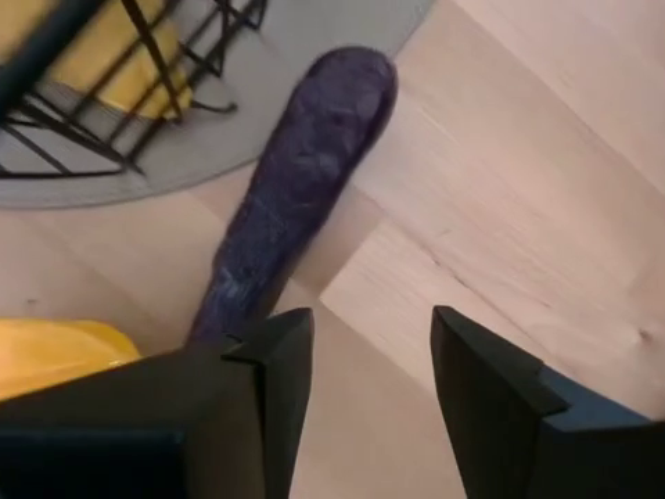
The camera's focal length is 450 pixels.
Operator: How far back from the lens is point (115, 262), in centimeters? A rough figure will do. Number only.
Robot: 17
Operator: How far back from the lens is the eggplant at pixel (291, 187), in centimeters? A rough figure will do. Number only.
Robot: 15
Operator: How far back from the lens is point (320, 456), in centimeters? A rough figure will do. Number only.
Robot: 18
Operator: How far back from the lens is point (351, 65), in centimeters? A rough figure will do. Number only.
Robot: 14
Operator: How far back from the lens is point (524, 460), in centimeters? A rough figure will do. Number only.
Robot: 6
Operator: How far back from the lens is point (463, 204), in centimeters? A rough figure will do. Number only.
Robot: 19
